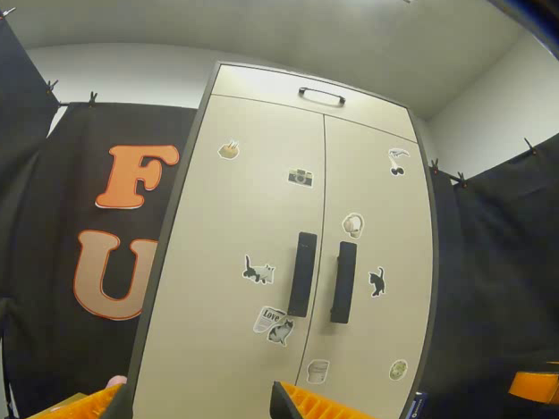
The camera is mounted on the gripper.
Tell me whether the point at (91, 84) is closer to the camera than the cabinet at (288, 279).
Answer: No
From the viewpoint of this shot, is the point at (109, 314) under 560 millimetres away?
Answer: No
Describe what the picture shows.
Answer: A tall cream cabinet decorated with stickers stands between black curtains, with large orange letters F and U hanging on the left and orange gripper fingers at the bottom edge.
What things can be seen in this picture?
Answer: Cabinet, stickers, handles, orange letters, black curtains, clips, orange gripper fingers
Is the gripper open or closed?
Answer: Open
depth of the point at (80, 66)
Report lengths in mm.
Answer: 1024 millimetres
